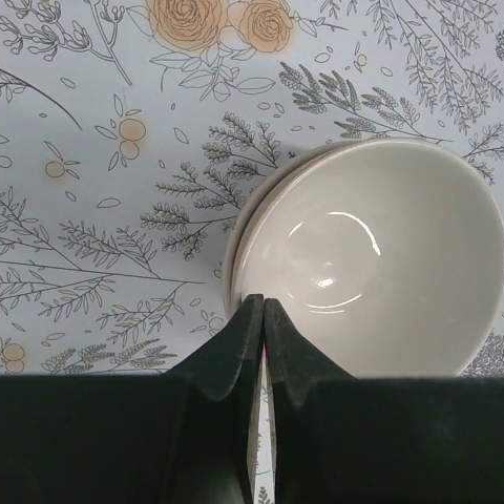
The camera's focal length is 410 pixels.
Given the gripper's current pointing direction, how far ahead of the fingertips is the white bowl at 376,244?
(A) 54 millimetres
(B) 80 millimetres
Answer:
A
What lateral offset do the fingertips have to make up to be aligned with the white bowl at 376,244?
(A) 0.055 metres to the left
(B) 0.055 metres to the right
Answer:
B
